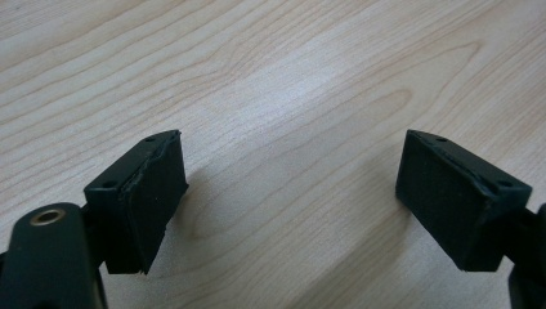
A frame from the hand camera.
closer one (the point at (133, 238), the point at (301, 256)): The point at (133, 238).
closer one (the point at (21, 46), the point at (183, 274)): The point at (183, 274).
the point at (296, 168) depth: 105 mm.
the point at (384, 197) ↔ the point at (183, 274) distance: 73 mm.
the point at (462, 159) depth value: 68 mm.
